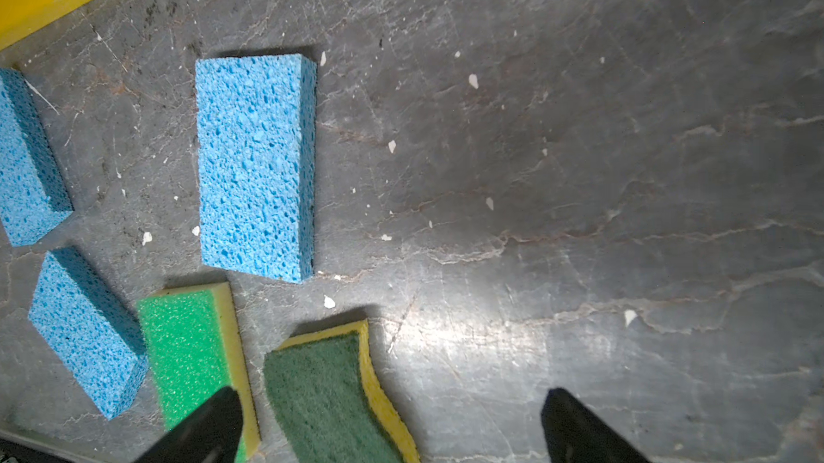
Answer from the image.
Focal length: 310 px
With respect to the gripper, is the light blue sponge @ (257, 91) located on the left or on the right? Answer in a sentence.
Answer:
From the hand's current position, the light blue sponge @ (257, 91) is to the left.
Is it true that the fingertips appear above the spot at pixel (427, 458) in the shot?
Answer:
Yes.
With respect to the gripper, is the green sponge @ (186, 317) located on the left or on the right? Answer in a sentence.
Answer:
From the hand's current position, the green sponge @ (186, 317) is to the left.
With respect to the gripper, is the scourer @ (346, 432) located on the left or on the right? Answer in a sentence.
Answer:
From the hand's current position, the scourer @ (346, 432) is to the left.
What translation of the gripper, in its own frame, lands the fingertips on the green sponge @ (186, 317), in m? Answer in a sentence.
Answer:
In the end effector's own frame, reaching the green sponge @ (186, 317) takes a move of 0.136 m left, 0.058 m down and 0.100 m forward.
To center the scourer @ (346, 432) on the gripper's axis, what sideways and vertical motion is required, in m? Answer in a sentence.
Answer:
The in-plane displacement from the gripper axis to the scourer @ (346, 432) amounts to 0.024 m left and 0.087 m down.
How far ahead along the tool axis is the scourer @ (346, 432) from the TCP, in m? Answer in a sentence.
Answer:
Measured along the approach axis, the fingertips are short of the scourer @ (346, 432) by 0.044 m.
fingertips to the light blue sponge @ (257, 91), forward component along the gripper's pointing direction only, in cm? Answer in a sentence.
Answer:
In the gripper's forward direction, the gap from the tips to the light blue sponge @ (257, 91) measures 12.8 cm.
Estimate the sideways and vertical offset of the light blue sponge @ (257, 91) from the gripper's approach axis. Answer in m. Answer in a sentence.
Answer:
Aligning the claw with the light blue sponge @ (257, 91) in the end effector's frame takes 0.074 m left and 0.071 m up.
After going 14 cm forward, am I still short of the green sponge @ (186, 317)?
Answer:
no
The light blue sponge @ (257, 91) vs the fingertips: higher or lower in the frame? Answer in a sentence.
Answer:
The light blue sponge @ (257, 91) is higher in the frame.
